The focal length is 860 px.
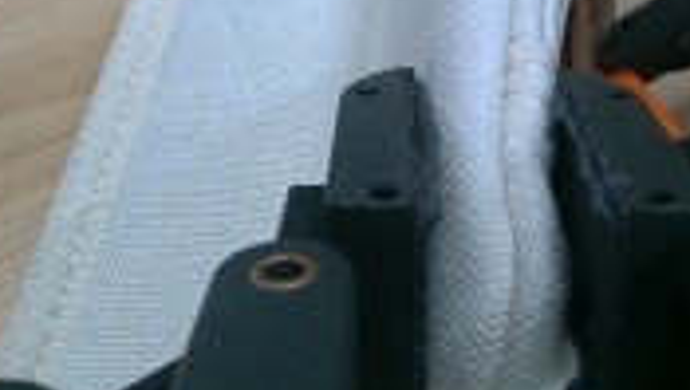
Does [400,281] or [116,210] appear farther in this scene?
[116,210]

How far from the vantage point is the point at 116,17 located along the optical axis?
0.207m

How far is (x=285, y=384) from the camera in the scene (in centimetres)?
6.3

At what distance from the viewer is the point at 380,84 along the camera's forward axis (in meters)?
0.109

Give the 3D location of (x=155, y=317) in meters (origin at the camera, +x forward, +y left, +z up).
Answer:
(0.167, 0.035, -0.023)

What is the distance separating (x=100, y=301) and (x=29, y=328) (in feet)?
0.043

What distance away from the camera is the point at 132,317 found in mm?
167

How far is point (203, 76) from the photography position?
0.193m

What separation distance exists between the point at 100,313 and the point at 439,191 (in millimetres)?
90

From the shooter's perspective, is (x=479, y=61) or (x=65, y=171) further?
(x=65, y=171)

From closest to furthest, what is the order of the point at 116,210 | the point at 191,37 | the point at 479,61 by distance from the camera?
the point at 479,61, the point at 116,210, the point at 191,37

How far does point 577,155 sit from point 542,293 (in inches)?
0.62

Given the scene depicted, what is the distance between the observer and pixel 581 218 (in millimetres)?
91

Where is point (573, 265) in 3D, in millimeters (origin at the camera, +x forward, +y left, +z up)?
(94, -26, -8)

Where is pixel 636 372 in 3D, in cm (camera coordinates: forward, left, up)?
(8.3, -2.9, -1.8)

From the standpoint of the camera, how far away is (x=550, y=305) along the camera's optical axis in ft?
0.306

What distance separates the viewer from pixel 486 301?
9.3cm

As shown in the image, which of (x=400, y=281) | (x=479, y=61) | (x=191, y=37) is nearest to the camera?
(x=400, y=281)

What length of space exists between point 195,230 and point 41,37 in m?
0.063

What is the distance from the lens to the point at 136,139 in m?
0.185

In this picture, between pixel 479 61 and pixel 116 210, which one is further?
pixel 116 210

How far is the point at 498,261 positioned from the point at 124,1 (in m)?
0.145
